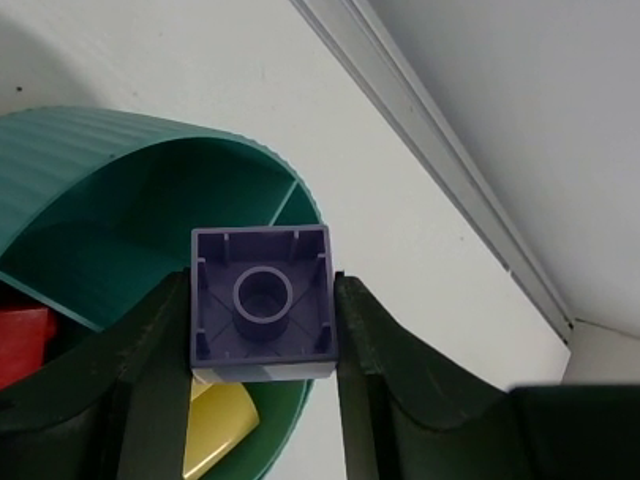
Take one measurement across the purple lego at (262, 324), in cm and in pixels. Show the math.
Real size ≈ 3.3 cm
Edge pixels: (259, 228), (265, 380)
Size in pixels = √((265 - 259)² + (380 - 228)²) = 152 px
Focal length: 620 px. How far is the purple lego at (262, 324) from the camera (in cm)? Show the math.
Distance = focal length × real size / size in pixels = 620 × 3.3 / 152 = 13.5 cm
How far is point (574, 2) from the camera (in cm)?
33.4
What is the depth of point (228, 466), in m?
0.189
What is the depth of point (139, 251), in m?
0.202
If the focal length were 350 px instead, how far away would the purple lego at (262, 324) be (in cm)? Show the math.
Distance = focal length × real size / size in pixels = 350 × 3.3 / 152 = 7.6 cm
